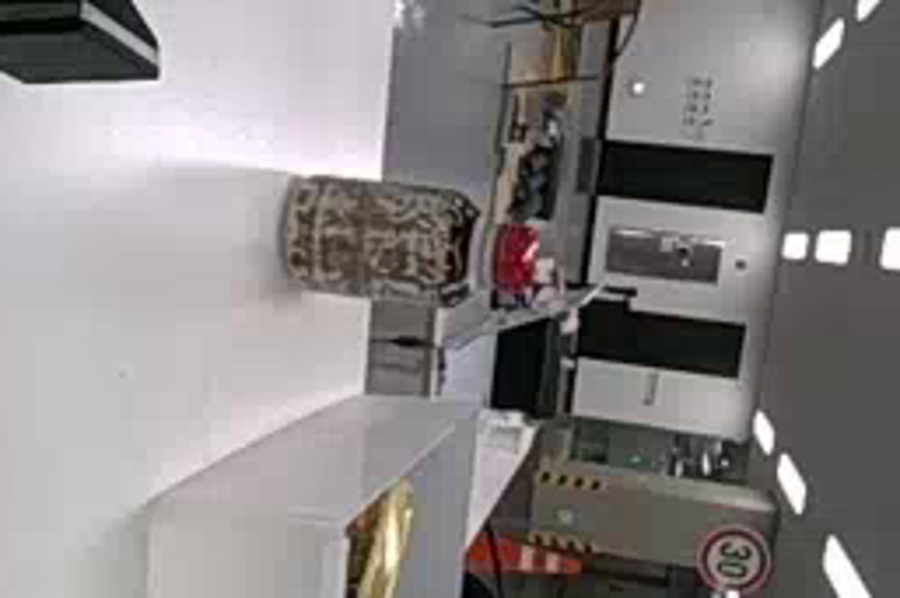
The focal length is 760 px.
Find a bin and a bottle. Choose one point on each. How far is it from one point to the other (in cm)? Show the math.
Bin: at (239, 592), depth ~ 31.7 cm
Bottle: at (376, 236), depth ~ 39.4 cm
Difference in the image plane ~ 16.8 cm
Depth difference = 39.4 - 31.7 = 7.7 cm
Distance = sqrt(difference in the image plane**2 + depth difference**2) = sqrt(16.8**2 + 7.7**2) = 18.5 cm
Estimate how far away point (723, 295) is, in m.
9.646
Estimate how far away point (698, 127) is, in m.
9.373
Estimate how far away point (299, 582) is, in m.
0.313
